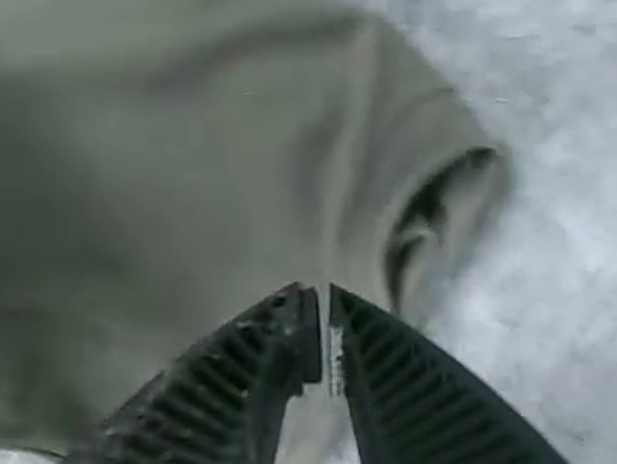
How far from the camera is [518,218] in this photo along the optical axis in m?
0.218

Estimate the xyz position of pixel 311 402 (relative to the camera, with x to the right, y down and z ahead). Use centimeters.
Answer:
(0.1, 5.8, 24.0)

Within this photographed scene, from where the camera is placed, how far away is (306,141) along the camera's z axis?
0.709ft

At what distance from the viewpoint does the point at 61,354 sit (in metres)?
0.235

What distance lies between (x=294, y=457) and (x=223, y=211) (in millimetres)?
93

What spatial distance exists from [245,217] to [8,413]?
0.329 feet

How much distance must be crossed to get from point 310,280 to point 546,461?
13.9 centimetres

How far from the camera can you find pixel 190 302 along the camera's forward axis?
0.746 feet

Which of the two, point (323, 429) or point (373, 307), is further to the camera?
point (323, 429)

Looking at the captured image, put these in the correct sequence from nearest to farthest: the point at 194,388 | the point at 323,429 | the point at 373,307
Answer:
the point at 194,388, the point at 373,307, the point at 323,429

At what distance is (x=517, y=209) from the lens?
0.217 m

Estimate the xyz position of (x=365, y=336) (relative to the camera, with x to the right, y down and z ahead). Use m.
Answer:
(0.010, 0.018, 0.119)

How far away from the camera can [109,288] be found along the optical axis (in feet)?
0.750

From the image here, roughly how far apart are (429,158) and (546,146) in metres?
0.036

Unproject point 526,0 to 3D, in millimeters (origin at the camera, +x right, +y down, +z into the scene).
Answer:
(63, -67, 197)

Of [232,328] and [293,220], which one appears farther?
[293,220]

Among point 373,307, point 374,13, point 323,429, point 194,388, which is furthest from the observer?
point 323,429

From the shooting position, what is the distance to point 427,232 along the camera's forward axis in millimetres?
221

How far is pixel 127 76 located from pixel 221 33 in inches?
1.21

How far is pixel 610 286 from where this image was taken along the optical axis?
22.2 centimetres

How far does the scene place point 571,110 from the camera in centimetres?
20.6

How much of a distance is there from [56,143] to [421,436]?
0.161 metres

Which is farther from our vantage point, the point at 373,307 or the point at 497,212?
the point at 497,212
